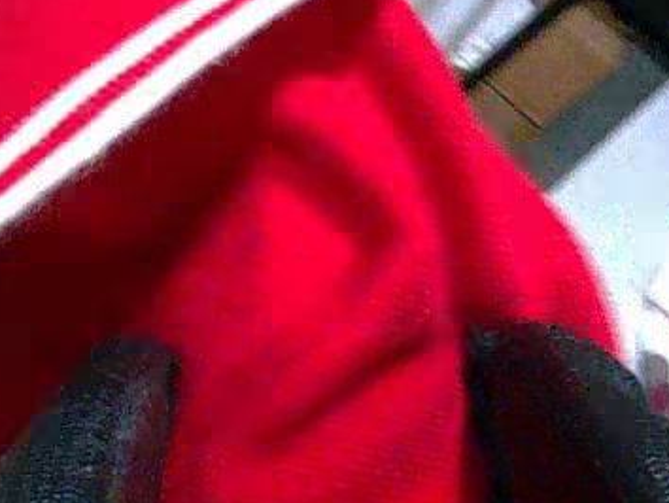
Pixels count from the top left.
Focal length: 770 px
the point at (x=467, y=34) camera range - 89.8 cm.
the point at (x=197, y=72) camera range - 7.7 cm.
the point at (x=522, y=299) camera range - 10.2 cm.
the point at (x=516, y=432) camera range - 9.0 cm.
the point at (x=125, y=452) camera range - 7.3 cm.
